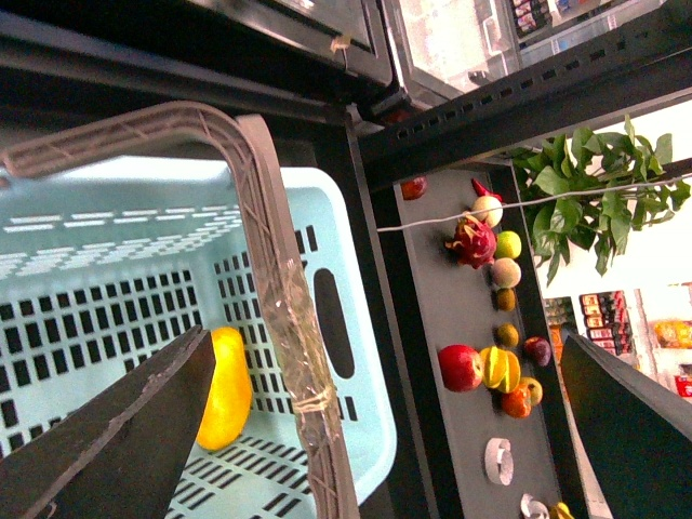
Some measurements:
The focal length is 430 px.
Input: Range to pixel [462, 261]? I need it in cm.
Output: Approx. 102.0 cm.
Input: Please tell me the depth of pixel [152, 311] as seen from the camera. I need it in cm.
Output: Approx. 44.0 cm.
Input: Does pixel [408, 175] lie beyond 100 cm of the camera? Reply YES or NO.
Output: NO.
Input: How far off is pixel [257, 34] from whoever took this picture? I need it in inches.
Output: Approx. 16.4 in.
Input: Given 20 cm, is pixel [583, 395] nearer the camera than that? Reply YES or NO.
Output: YES.
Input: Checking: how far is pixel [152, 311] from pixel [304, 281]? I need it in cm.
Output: Approx. 31.8 cm.
